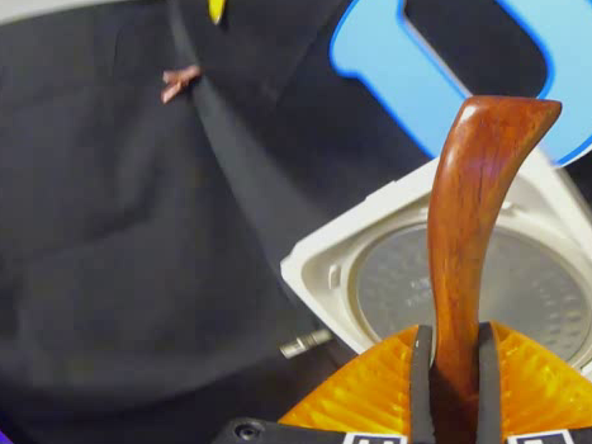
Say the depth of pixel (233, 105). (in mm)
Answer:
Approximately 710 mm.
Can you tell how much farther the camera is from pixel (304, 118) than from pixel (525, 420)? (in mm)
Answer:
Approximately 488 mm.
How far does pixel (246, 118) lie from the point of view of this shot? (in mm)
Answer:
Approximately 692 mm.
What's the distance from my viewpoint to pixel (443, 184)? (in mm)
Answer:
Approximately 103 mm.
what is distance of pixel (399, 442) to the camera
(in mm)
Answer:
Approximately 74 mm.
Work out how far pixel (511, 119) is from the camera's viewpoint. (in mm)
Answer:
Approximately 91 mm.
